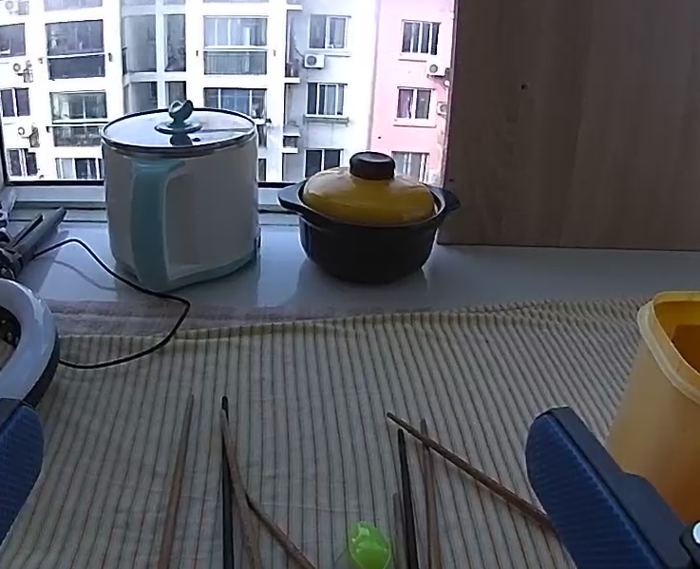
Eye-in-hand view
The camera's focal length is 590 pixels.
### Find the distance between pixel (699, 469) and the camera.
Approximately 29.5 cm

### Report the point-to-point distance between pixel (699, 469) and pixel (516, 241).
Approximately 47.9 cm

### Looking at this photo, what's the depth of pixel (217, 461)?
Approximately 39.0 cm

